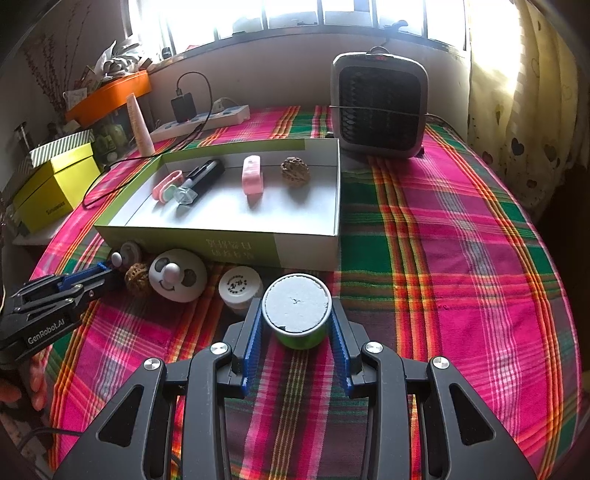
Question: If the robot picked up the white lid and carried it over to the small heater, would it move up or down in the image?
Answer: up

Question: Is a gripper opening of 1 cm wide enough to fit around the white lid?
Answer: no

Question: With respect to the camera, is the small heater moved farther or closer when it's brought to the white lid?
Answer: closer

